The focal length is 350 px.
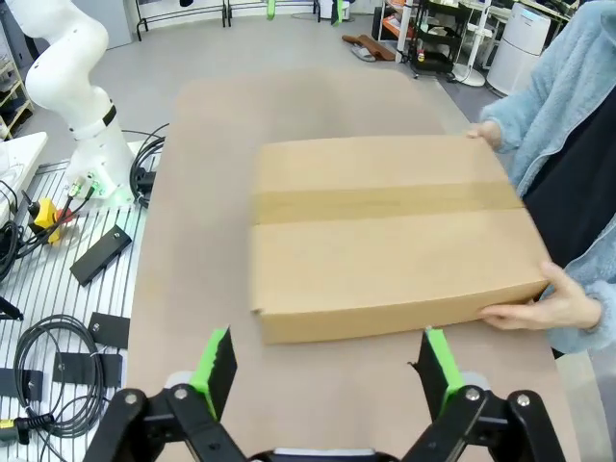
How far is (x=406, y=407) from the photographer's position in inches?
14.60

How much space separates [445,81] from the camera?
258.9cm

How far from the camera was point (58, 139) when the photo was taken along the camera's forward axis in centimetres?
203.6

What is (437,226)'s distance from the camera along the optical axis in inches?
15.03

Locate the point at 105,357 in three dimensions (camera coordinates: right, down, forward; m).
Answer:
(-0.359, 0.207, 0.509)

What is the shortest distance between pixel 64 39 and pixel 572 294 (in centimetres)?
87.7

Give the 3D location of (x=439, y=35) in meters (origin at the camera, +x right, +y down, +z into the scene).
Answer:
(1.044, -1.635, 2.261)

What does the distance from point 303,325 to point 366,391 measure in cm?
12.1

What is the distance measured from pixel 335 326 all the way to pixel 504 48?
9.951 feet

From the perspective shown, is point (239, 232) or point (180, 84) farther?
point (180, 84)

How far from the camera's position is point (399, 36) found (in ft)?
8.356

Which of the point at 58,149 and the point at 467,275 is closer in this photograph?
the point at 467,275

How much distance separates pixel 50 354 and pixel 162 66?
9.313 ft

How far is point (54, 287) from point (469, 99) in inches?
114.51

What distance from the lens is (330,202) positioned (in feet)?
1.340

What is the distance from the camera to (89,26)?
489 millimetres

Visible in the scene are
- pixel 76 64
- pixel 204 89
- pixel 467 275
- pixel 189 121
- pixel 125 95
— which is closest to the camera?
pixel 467 275

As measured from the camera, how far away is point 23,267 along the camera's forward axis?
61.7 centimetres

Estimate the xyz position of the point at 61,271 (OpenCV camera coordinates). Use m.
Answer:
(-0.546, 0.070, 0.619)

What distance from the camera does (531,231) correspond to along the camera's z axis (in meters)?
0.368

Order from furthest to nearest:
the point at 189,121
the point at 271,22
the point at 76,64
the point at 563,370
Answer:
the point at 271,22, the point at 563,370, the point at 189,121, the point at 76,64

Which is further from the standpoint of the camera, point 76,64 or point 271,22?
point 271,22

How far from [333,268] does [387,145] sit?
8.35 inches
